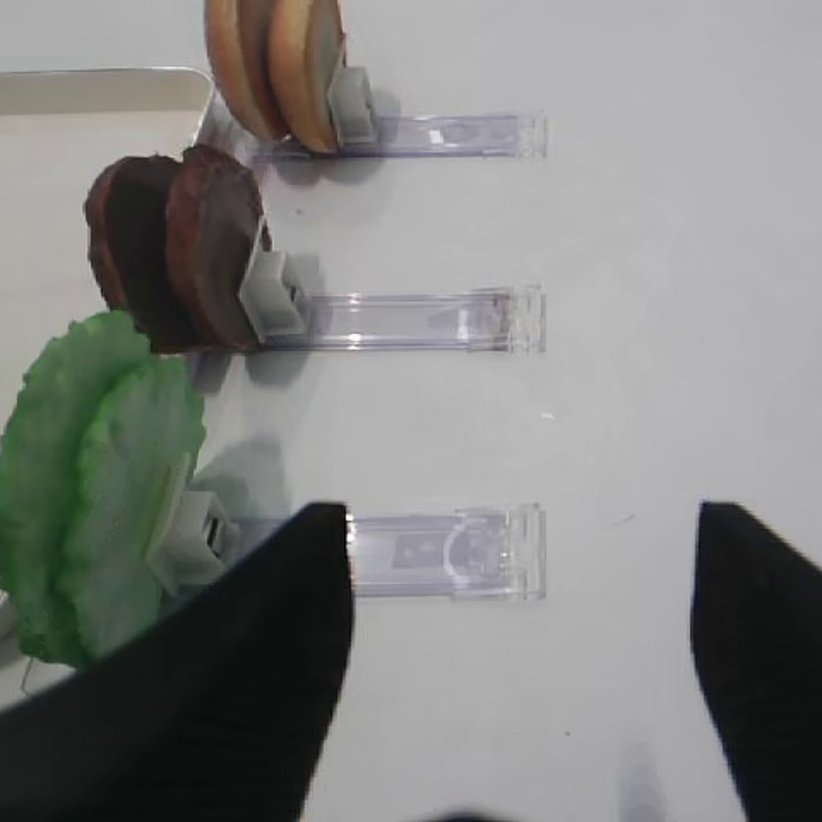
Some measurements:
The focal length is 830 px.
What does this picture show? It shows burger buns, brown patties and green lettuce held on clear plastic rails on a white surface, with black gripper fingers at the bottom.
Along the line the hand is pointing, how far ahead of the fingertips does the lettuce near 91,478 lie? approximately 3.9 in
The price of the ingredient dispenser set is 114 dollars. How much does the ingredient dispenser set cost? 114 dollars
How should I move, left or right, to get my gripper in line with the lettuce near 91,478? left
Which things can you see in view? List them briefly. Bun pieces, brown patties, green lettuce, clear plastic rails, pale holders, a shallow tray and black gripper fingers.
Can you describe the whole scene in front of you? I'm looking at a white surface with three clear plastic rails, each holding a different kind of toy-like burger ingredient: bun pieces, dark-brown patties and green lettuce. A shallow, pale tray sits at the left, partly behind the food. The black fingers of my gripper reach in from the bottom corners.
